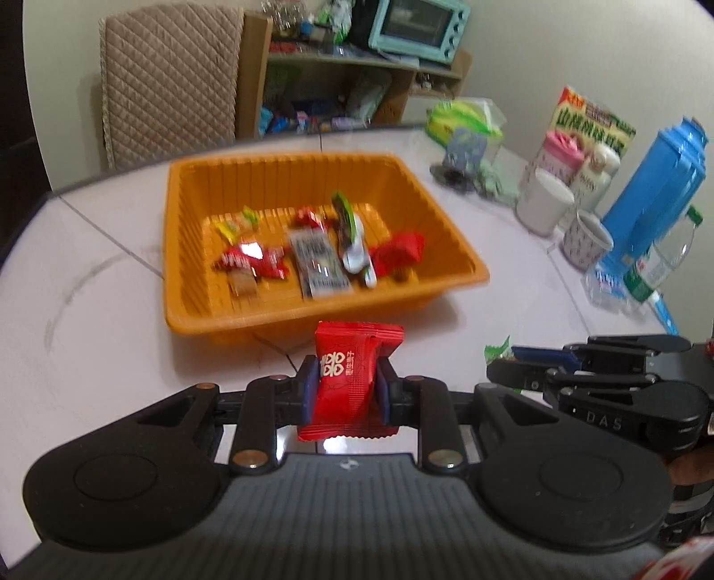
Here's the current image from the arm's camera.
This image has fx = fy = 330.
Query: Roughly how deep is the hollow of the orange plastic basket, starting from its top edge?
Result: 6.5 cm
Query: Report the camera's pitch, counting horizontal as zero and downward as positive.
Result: 49 deg
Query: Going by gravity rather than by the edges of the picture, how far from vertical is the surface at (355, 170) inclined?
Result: 16 deg
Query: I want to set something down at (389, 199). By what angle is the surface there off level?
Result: 76 deg
